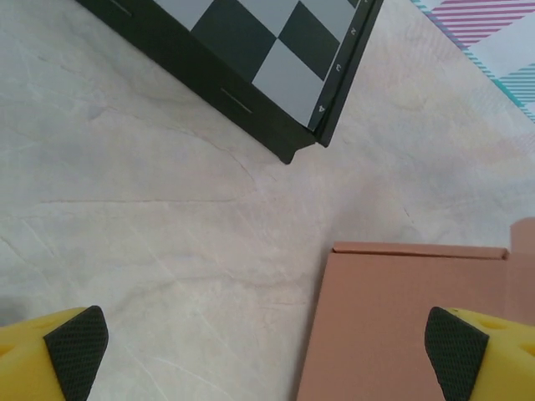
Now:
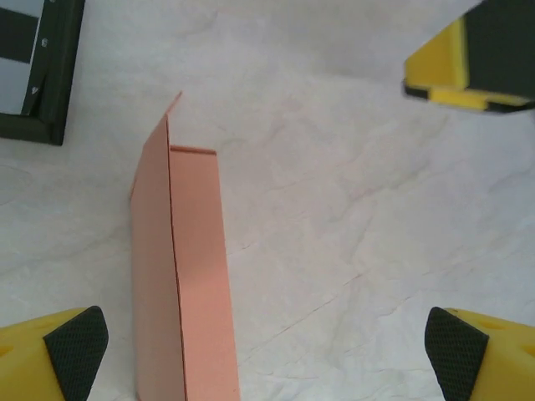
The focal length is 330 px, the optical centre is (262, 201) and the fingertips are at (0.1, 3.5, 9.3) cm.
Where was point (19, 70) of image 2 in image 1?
[315, 83]
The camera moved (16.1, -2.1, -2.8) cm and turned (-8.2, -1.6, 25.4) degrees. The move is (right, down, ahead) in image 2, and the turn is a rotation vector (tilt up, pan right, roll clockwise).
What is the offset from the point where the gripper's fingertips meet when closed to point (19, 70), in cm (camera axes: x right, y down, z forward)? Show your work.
In image 1: (315, 83)
Lens distortion: small
With the camera's turn undone = (315, 83) rotated by (8.2, 1.6, -25.4) degrees = (258, 13)
Disparity in x = 258 − 19 = 239 px
Pixels from centre = 258 − 262 = -4 px
Depth = (focal length × move right − pixels from centre × move ahead) ÷ disparity = (330 × 16.1 − (-4) × (-2.8)) ÷ 239 = (5313 − 11.2) ÷ 239 = 5301.8 ÷ 239 = 22.2 cm
Right of the camera ≈ -16.6 cm
Down from the camera ≈ -9.0 cm
Offset = (right, down, depth) − fingertips = (-16.6, -9.0, 22.2) − (0.1, 3.5, 9.3) = (-16.7, -12.5, 12.9) cm
Is that point where the fingertips would close? no
